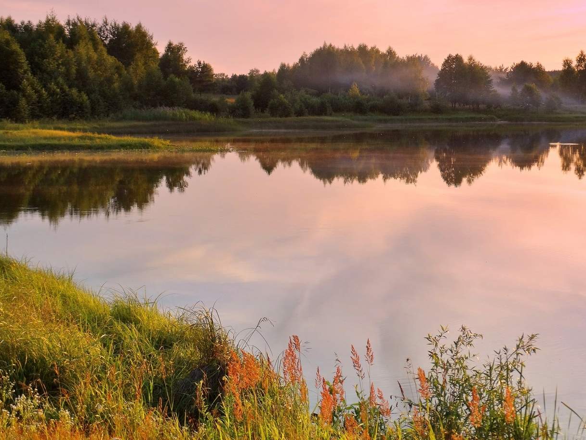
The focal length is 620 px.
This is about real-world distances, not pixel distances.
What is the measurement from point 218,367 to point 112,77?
49754mm

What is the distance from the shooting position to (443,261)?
8.58 metres

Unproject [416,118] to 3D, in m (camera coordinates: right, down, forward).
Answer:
(12.65, -10.37, 64.02)

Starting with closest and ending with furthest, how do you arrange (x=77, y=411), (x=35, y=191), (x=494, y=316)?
1. (x=77, y=411)
2. (x=494, y=316)
3. (x=35, y=191)

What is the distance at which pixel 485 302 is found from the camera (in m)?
6.80

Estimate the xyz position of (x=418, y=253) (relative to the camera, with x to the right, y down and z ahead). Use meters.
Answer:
(1.82, 0.49, 9.03)

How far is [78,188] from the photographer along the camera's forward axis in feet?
53.2

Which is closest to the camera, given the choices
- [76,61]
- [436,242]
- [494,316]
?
[494,316]

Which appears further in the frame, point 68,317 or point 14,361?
point 68,317

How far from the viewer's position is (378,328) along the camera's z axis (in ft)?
20.3

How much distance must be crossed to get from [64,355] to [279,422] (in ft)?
6.71

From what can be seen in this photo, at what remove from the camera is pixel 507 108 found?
246 feet

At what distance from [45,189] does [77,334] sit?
11.9 m

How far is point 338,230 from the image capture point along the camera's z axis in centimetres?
1083

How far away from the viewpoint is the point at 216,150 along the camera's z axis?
29.1 meters

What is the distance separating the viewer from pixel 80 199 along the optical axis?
48.2ft

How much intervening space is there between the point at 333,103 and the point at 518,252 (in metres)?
55.5

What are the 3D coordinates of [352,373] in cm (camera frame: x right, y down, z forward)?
(49, 128, 522)

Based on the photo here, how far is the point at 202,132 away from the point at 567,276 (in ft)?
127

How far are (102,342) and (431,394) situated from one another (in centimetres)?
287

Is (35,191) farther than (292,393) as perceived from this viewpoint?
Yes

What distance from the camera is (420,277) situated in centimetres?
786
